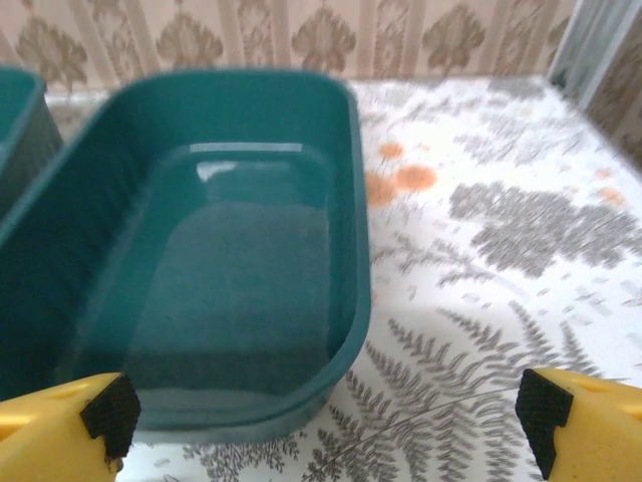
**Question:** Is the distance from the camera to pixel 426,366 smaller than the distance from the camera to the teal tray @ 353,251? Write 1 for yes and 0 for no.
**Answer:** 0

